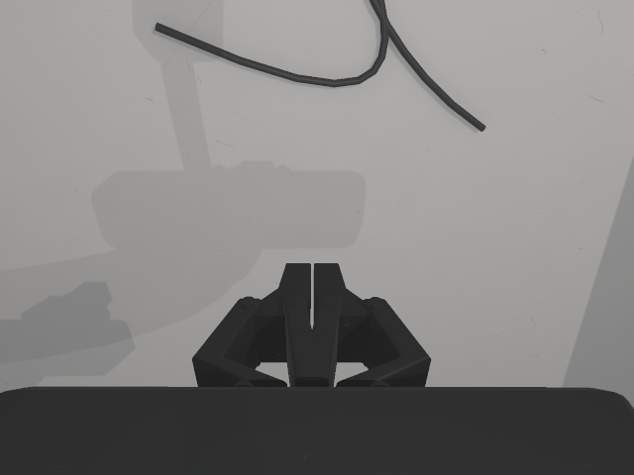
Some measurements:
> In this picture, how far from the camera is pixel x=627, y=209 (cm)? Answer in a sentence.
Pixel x=627, y=209 is at a depth of 45.7 centimetres.
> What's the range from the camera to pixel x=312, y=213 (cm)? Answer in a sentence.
The distance from the camera to pixel x=312, y=213 comes out to 44.2 centimetres.
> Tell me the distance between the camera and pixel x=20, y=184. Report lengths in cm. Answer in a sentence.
The depth at pixel x=20, y=184 is 41.0 centimetres.
